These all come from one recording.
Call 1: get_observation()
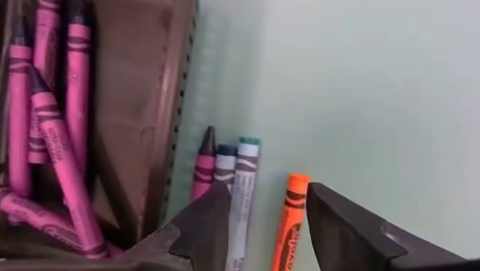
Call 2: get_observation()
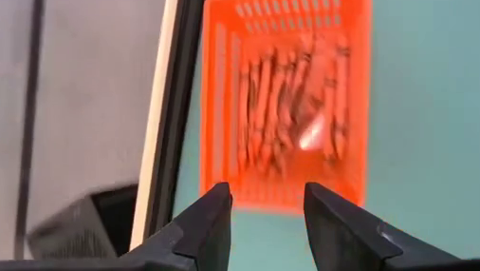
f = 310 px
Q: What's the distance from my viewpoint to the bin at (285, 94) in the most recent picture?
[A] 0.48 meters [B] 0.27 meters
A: [B] 0.27 meters
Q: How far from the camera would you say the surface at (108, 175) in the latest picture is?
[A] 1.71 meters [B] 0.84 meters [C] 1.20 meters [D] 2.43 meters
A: [C] 1.20 meters
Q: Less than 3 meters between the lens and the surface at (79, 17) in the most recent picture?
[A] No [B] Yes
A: [B] Yes
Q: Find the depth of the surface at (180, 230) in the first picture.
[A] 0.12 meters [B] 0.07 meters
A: [B] 0.07 meters
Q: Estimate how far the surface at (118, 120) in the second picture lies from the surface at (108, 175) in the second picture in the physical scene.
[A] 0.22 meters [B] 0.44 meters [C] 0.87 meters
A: [A] 0.22 meters
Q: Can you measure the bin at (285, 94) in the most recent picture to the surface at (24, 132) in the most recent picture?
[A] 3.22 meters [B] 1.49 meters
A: [B] 1.49 meters
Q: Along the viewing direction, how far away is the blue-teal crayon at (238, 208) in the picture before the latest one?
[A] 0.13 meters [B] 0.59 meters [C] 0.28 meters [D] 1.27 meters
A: [A] 0.13 meters
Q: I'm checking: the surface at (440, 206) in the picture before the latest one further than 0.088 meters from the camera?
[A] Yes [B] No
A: [A] Yes
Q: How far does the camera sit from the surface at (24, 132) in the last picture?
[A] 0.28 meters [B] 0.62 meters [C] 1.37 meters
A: [C] 1.37 meters
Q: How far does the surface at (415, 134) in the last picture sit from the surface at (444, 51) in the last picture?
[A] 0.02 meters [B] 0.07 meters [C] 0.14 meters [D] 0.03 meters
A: [B] 0.07 meters
